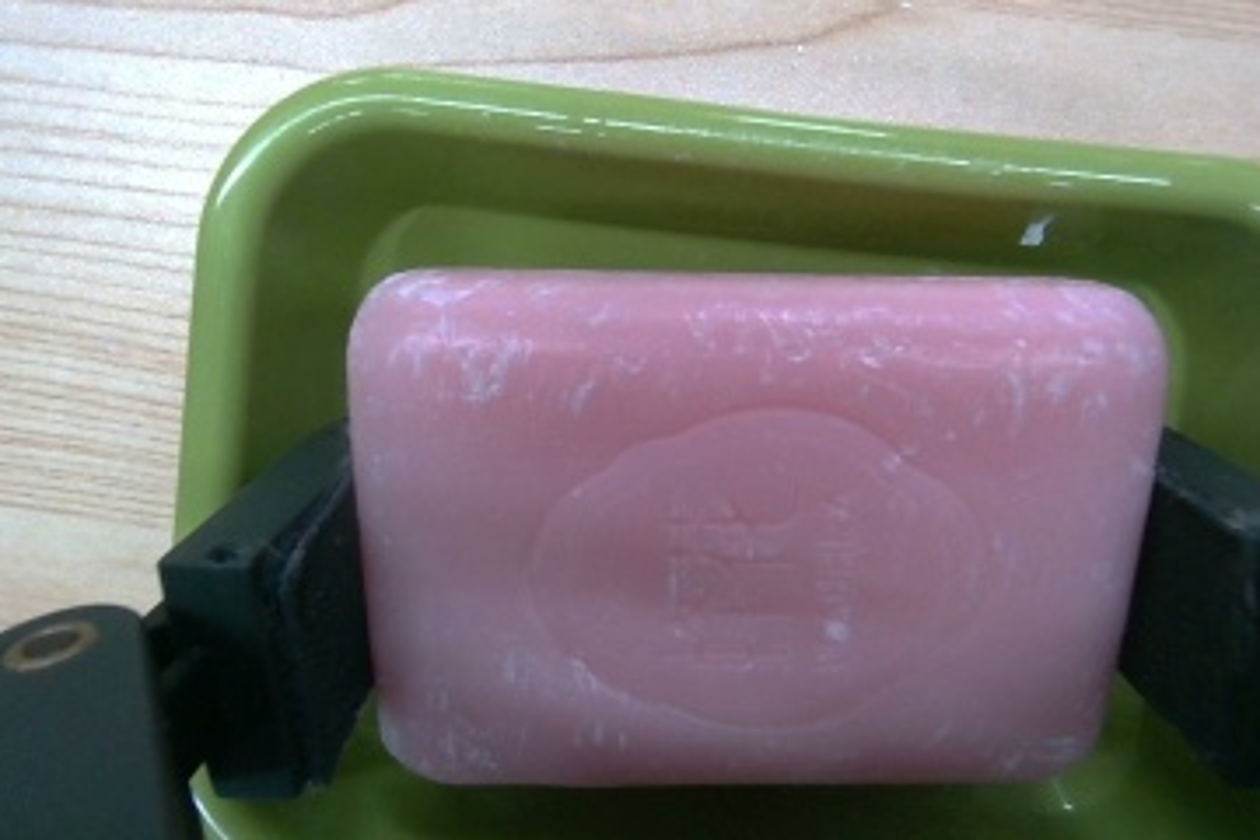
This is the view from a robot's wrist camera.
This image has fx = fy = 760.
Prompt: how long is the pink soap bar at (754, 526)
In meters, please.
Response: 0.075 m

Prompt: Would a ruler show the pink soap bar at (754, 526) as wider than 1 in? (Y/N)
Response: Y

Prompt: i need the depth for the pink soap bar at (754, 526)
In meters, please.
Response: 0.070 m

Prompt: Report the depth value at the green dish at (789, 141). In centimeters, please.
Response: 7.2 cm

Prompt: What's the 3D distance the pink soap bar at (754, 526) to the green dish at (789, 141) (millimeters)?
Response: 36 mm

